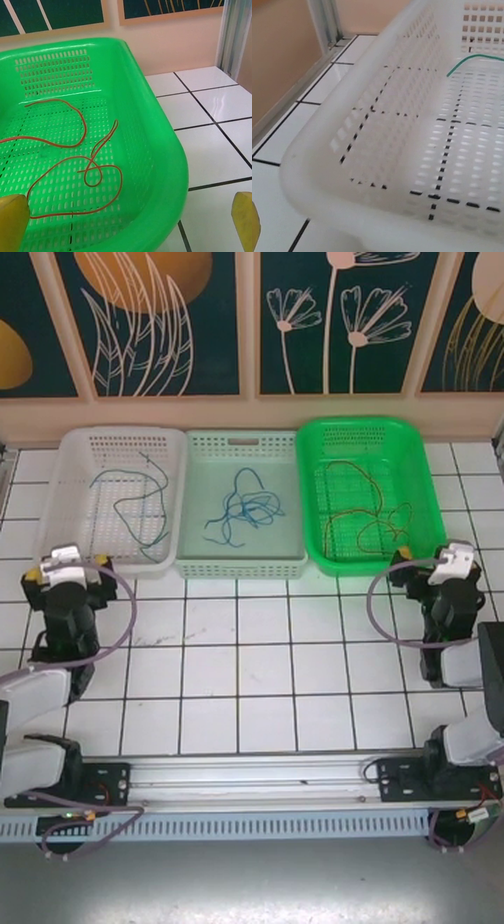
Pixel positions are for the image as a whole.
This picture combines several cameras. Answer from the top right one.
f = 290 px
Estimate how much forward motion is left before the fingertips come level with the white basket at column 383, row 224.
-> 1.6 centimetres.
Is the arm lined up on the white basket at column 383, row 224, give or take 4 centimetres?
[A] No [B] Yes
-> [B] Yes
